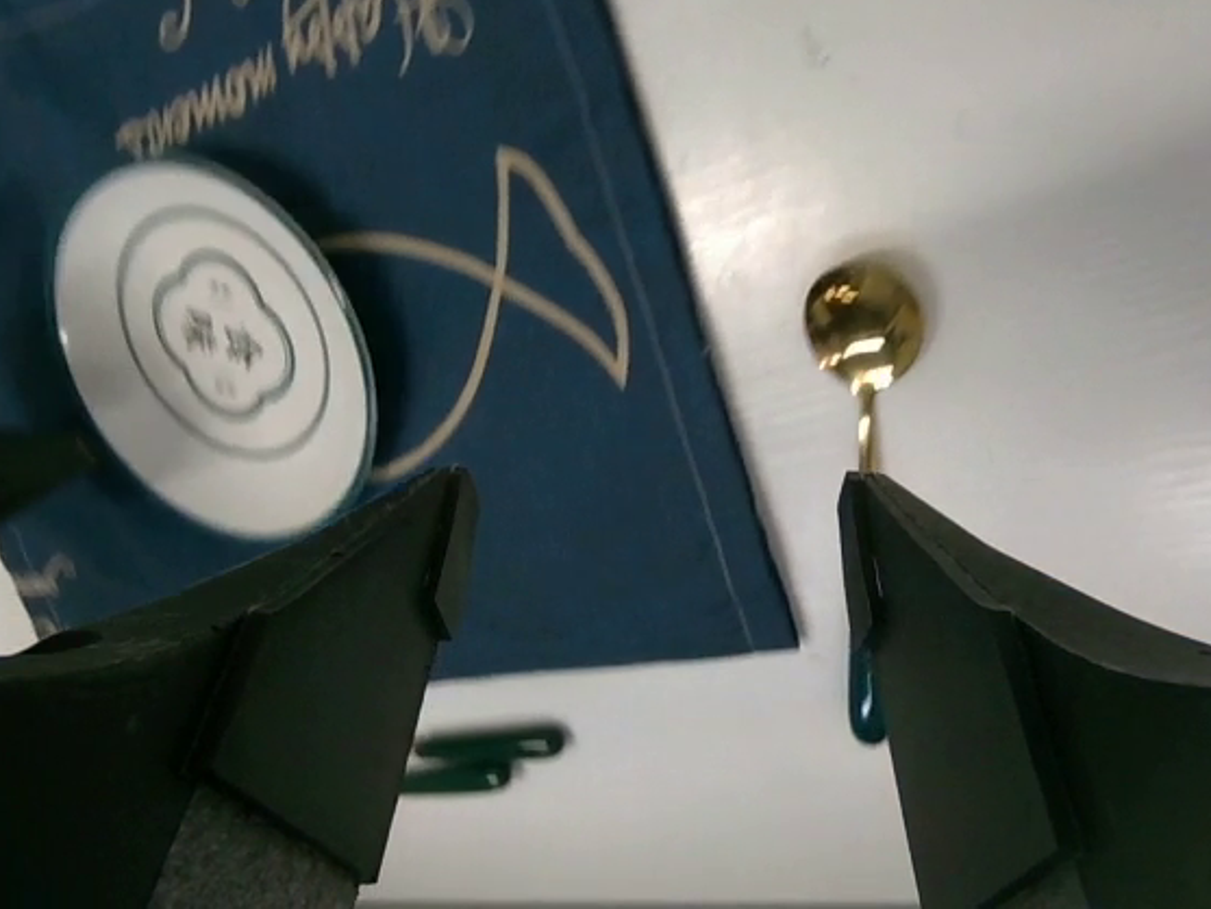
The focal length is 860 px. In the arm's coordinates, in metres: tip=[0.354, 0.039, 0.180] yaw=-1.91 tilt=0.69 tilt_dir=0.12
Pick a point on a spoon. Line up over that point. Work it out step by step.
Spoon: pixel (864, 316)
Where the gripper would land: (831, 328)
Error right in the picture: about 0.011 m
Error up in the picture: about 0.005 m
Picture right, in the arm's axes = (cos(yaw), sin(yaw)) = (cos(-1.91), sin(-1.91)) = (-0.333, -0.943)
Picture up, in the arm's axes = (-sin(yaw), cos(yaw)) = (0.943, -0.333)
Move = error right * picture right + error up * picture up = 0.011 * (-0.333, -0.943) + 0.005 * (0.943, -0.333) = (0.001, -0.012) m
Goal = tip + move = (0.354, 0.039) + (0.001, -0.012) = (0.355, 0.027) m
Length of the move = sqrt(0.001^2 + (-0.012)^2) = 0.012 m
Lined up already (within 0.02 m)? 0.012 < 0.02, so yes
